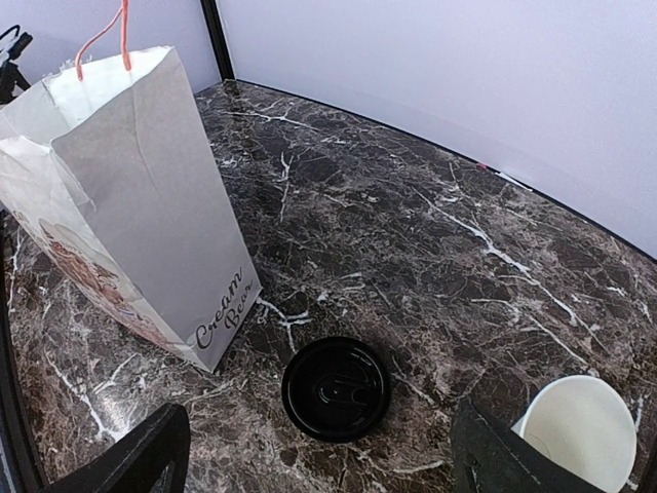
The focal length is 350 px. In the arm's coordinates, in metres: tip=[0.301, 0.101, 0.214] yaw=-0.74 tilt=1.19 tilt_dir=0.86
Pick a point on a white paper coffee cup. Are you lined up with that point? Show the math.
White paper coffee cup: pixel (577, 434)
Going straight down, the gripper lands at: (344, 481)
Error right in the image ≈ 0.165 m
Error up in the image ≈ -0.003 m
Image right, in the arm's axes = (cos(yaw), sin(yaw)) = (cos(-0.74), sin(-0.74)) = (0.738, -0.674)
Image up, in the arm's axes = (-sin(yaw), cos(yaw)) = (0.674, 0.738)
Move = error right × image right + error up × image up = 0.165 × (0.738, -0.674) + (-0.003) × (0.674, 0.738) = (0.120, -0.113) m
Goal = tip + move = (0.301, 0.101) + (0.120, -0.113) = (0.421, -0.012) m
Length of the move = √(0.120² + (-0.113)²) = 0.165 m
Lined up (within 0.02 m)? 0.165 ≥ 0.02, so no
